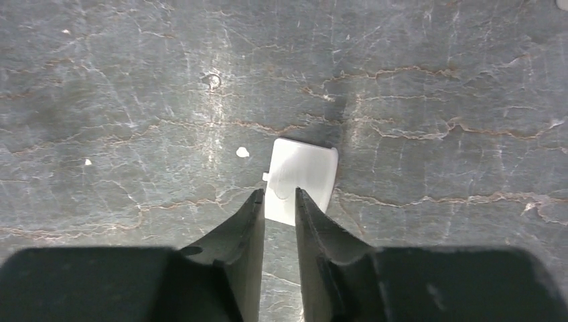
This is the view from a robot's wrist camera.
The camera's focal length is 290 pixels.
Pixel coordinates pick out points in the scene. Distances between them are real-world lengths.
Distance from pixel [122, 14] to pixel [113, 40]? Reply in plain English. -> Roughly 1.4 cm.
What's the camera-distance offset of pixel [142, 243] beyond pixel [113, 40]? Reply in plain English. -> Pixel [142, 243] sits 4.1 cm further back.
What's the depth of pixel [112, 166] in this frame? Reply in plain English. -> I'd say 17.5 cm.
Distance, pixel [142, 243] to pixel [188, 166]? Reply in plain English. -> Roughly 6.8 cm in a straight line.
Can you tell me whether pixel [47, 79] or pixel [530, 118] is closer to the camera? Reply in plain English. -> Pixel [530, 118] is nearer the lens.
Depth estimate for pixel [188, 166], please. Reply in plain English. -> It's about 17.0 cm away.
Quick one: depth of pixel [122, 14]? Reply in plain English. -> The depth is 14.6 cm.
